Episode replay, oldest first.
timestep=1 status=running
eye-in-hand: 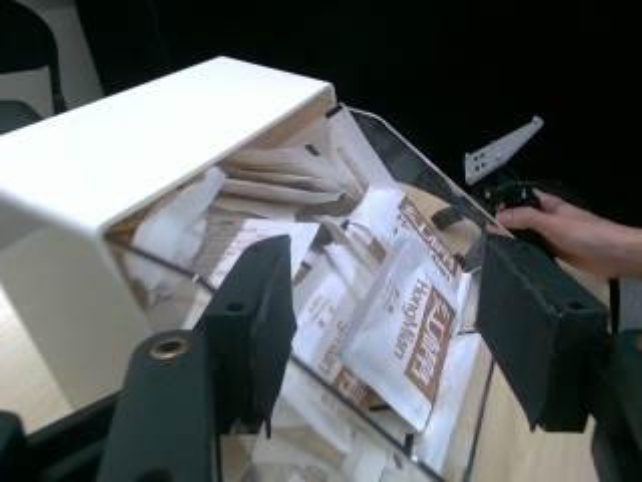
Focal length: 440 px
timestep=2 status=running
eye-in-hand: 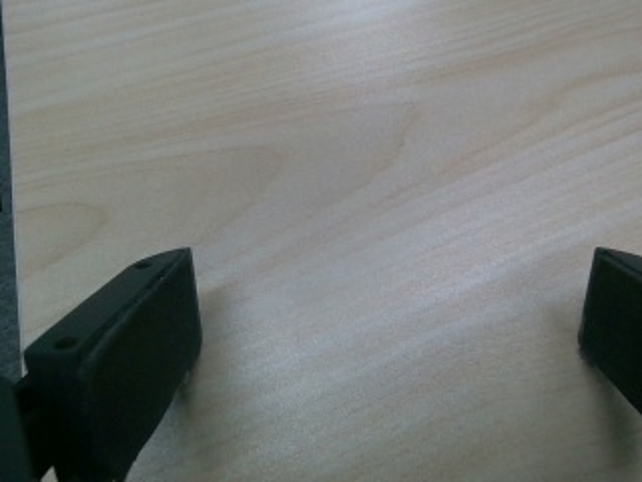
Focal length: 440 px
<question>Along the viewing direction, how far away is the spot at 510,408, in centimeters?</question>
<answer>9 centimetres</answer>
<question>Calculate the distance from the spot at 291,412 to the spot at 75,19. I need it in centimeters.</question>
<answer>15 centimetres</answer>
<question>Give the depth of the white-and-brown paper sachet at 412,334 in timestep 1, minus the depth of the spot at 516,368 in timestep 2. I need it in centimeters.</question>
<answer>6 centimetres</answer>
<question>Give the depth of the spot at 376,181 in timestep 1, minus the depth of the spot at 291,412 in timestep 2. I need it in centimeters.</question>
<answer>12 centimetres</answer>
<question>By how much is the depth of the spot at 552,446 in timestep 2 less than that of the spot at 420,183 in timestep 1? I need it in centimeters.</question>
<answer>13 centimetres</answer>
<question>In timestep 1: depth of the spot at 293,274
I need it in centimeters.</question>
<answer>15 centimetres</answer>
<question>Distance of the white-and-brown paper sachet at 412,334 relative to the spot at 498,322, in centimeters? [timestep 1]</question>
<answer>7 centimetres</answer>
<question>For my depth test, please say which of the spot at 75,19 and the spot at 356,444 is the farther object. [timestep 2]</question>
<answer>the spot at 75,19</answer>
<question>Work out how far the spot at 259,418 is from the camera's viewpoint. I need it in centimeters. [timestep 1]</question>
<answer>8 centimetres</answer>
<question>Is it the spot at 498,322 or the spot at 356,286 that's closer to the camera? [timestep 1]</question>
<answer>the spot at 498,322</answer>
